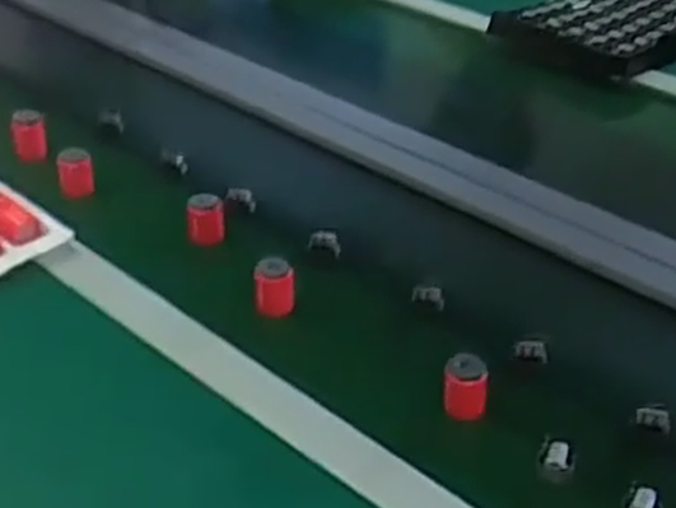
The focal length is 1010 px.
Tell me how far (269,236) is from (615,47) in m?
0.568

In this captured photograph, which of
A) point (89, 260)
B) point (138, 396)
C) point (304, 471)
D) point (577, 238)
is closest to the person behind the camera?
point (304, 471)

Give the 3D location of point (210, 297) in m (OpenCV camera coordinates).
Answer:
(-0.120, 0.041, 0.966)

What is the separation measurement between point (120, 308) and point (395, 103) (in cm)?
152.5

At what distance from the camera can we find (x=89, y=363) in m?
0.799

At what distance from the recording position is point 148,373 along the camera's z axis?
785 millimetres

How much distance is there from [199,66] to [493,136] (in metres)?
0.664

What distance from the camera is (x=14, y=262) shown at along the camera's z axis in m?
0.872

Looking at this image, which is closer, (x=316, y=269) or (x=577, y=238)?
(x=316, y=269)

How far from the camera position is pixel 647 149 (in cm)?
141.3

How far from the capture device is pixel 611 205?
4.849 ft

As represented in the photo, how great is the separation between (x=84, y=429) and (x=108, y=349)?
6.3 centimetres

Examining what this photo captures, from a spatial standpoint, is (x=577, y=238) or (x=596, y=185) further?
(x=596, y=185)

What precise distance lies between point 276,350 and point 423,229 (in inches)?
22.84

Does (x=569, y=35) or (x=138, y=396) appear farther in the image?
(x=569, y=35)

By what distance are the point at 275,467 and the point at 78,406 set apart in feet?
0.570

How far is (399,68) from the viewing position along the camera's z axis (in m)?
2.251

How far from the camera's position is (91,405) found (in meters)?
0.793

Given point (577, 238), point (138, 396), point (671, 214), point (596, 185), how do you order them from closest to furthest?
point (138, 396), point (577, 238), point (671, 214), point (596, 185)

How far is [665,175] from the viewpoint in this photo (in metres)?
1.383

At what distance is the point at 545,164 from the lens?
6.288 ft

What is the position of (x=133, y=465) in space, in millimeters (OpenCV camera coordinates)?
(-155, 160, 778)

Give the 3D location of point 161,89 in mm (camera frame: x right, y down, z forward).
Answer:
(-296, -275, 1709)
